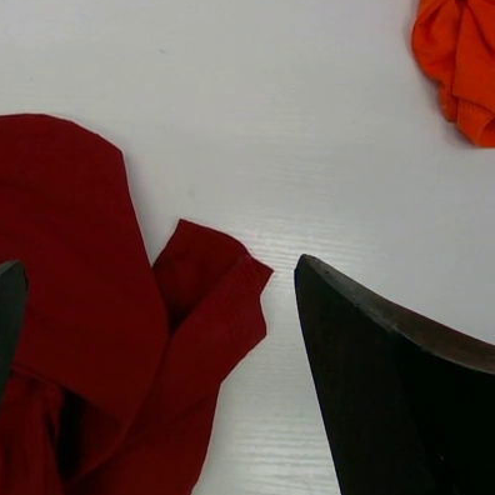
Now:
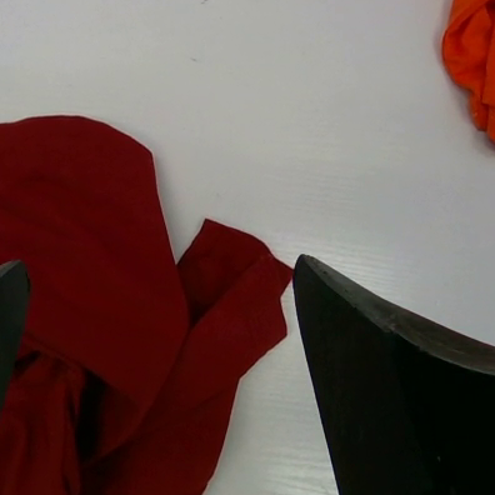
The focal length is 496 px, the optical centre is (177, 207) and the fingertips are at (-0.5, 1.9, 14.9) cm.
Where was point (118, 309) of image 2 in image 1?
[94, 320]
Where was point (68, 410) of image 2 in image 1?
[47, 430]
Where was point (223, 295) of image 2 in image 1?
[202, 299]
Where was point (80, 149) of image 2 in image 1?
[46, 150]
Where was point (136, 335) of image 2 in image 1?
[115, 347]
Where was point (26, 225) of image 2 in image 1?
out of view
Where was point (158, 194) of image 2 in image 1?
[130, 195]
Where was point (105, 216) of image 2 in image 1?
[76, 222]
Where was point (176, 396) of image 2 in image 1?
[158, 407]
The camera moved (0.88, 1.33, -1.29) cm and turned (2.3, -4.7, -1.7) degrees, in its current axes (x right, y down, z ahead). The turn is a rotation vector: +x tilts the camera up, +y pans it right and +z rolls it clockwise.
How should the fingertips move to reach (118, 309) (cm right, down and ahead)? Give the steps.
In image 1: (94, 320)
Lens distortion: small
Without the rotation = (94, 320) rotated by (-2.3, 4.7, 1.7) degrees = (131, 338)
Disparity in y = 338 - 309 = 29 px
Pixels from centre = 338 - 207 = 131 px
Depth = (focal length * move down - pixels from centre * move ahead) / disparity = (496 * 1.33 - 131 * (-1.29)) / 29 = (659.68 - (-168.99)) / 29 = 828.67 / 29 = 28.6 cm
Right of the camera = (x - centre x) * depth / focal length = (118 - 177) * 28.6 / 496 = -3.4 cm
Down from the camera = (y - centre y) * depth / focal length = (309 - 207) * 28.6 / 496 = 5.9 cm
Offset = (right, down, depth) - fingertips = (-3.4, 5.9, 28.6) - (-0.5, 1.9, 14.9) = (-2.9, 4.0, 13.7) cm
Is that point where the fingertips would close? no
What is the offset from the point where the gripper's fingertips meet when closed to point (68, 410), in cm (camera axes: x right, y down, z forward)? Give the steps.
In image 1: (47, 430)
Lens distortion: small
Without the rotation = (47, 430) rotated by (-2.3, 4.7, 1.7) degrees = (81, 447)
Disparity in y = 447 - 410 = 37 px
Pixels from centre = 447 - 207 = 240 px
Depth = (focal length * move down - pixels from centre * move ahead) / disparity = (496 * 1.33 - 240 * (-1.29)) / 37 = (659.68 - (-309.6)) / 37 = 969.28 / 37 = 26.2 cm
Right of the camera = (x - centre x) * depth / focal length = (68 - 177) * 26.2 / 496 = -5.8 cm
Down from the camera = (y - centre y) * depth / focal length = (410 - 207) * 26.2 / 496 = 10.7 cm
Offset = (right, down, depth) - fingertips = (-5.8, 10.7, 26.2) - (-0.5, 1.9, 14.9) = (-5.3, 8.8, 11.3) cm
Is that point where the fingertips would close? no
